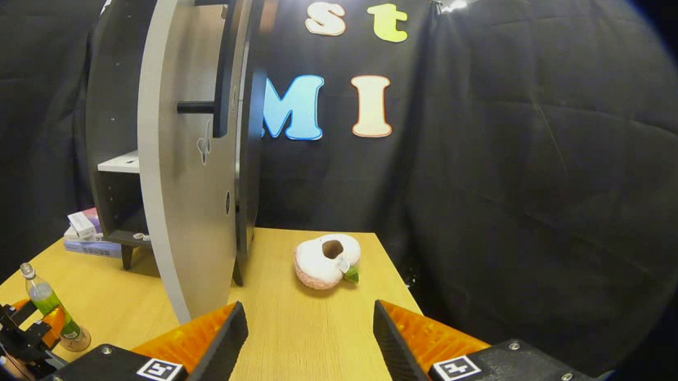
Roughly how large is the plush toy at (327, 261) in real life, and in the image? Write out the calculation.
True size ~ 14.4 cm
Edges: (294, 261), (357, 261)
Size in the image = 357 - 294 = 63 px
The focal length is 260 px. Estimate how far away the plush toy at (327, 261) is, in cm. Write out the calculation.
Depth = focal length * true size / size in the image = 260 * 14.4 / 63 = 59.4 cm
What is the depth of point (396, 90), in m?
0.91
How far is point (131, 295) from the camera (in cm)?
45.1
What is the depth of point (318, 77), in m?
0.90
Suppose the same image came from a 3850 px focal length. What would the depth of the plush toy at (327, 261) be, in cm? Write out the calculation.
Depth = focal length * true size / size in the image = 3850 * 14.4 / 63 = 880.0 cm
